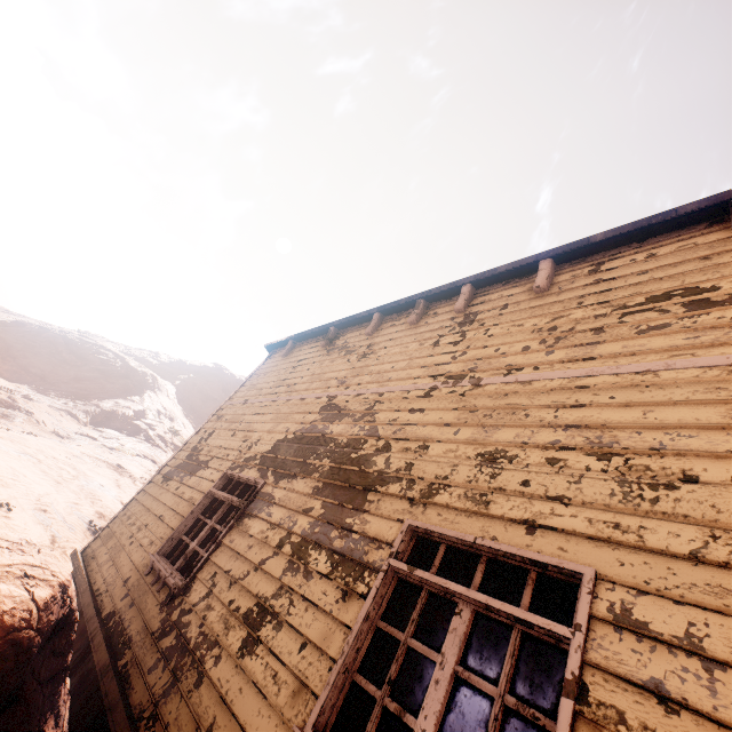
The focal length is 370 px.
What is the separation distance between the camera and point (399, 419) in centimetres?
429

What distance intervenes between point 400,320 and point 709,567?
523 centimetres

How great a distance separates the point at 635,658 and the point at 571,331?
2.74m

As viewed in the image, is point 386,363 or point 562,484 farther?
point 386,363

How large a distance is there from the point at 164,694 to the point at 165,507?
372cm

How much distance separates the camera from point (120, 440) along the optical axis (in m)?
22.6

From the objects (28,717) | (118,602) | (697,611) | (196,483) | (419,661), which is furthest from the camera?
(419,661)

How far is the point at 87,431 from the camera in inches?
859

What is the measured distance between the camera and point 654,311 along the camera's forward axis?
128 inches

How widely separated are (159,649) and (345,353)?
4.78m

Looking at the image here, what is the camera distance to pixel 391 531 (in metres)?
3.11

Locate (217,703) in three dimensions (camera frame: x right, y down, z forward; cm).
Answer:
(-115, 262, 284)

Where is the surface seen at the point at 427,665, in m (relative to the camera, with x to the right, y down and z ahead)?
(1.73, 8.45, 10.34)

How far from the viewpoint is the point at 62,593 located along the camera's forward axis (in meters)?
2.58

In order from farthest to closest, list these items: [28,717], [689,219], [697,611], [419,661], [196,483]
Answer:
[419,661] > [196,483] > [689,219] > [28,717] > [697,611]

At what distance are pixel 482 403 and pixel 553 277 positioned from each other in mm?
2175

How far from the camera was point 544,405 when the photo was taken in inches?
124

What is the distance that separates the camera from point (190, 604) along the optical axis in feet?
13.0

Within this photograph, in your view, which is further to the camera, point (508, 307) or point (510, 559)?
point (508, 307)

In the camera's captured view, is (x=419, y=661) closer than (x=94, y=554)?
No

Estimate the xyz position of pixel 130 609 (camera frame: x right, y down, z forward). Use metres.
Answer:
(-2.96, 3.06, 4.60)

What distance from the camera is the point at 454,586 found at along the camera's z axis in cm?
241

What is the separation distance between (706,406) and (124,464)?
22324 mm
